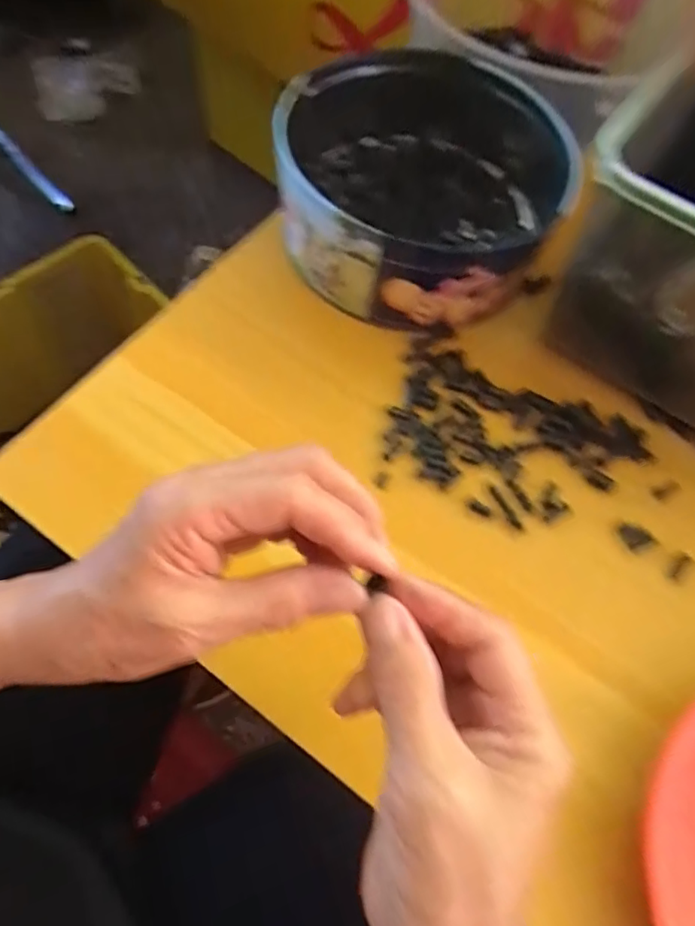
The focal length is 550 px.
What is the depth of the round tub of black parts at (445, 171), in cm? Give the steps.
Opposite edges: (277, 187), (579, 187)
Physical span ≈ 21.1 cm
Apparent span = 579 − 277 = 302 px
Distance from the camera = focal length × physical span / apparent span = 550 × 21.1 / 302 = 38.4 cm
